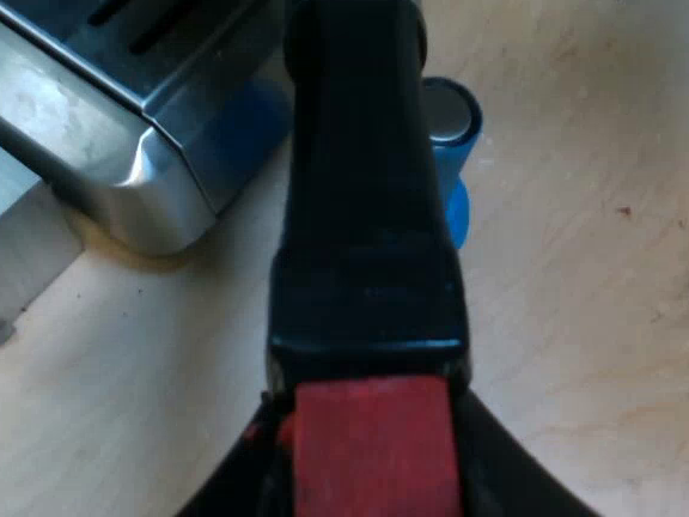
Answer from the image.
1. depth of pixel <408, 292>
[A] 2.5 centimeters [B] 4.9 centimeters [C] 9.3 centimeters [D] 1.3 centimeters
[C]
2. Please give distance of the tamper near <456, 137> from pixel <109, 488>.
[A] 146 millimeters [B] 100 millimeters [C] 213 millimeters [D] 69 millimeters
[A]
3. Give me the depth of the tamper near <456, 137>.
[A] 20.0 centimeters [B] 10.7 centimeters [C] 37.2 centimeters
[A]
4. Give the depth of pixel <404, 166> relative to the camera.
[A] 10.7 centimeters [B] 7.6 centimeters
[A]
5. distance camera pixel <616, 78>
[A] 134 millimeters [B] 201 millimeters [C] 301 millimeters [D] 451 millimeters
[C]
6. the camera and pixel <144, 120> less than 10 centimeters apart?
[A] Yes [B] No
[B]
